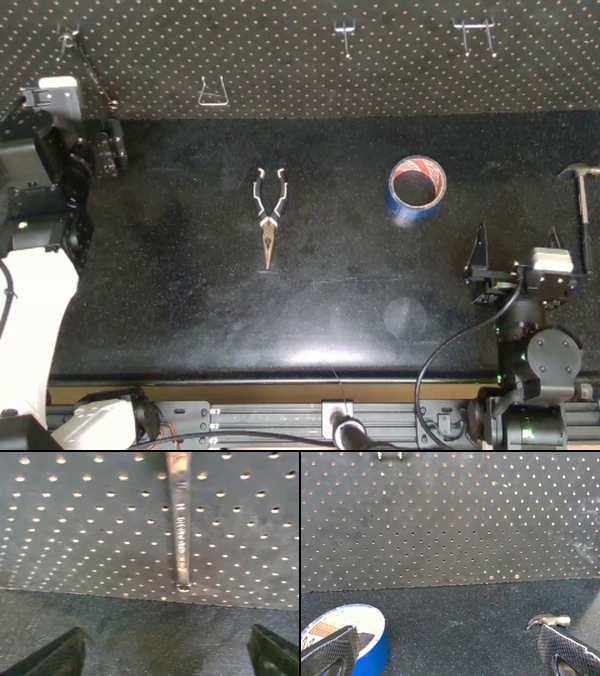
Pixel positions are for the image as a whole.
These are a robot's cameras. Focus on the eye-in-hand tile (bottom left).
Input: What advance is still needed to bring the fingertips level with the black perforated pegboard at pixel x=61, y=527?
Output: 10 cm.
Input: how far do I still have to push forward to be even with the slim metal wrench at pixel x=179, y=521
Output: 9 cm.
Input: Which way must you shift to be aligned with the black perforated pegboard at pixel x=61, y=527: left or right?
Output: Left.
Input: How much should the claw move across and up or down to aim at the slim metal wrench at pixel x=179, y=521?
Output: Right 1 cm, up 3 cm.
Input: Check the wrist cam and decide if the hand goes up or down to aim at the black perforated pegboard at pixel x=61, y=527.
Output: Up.
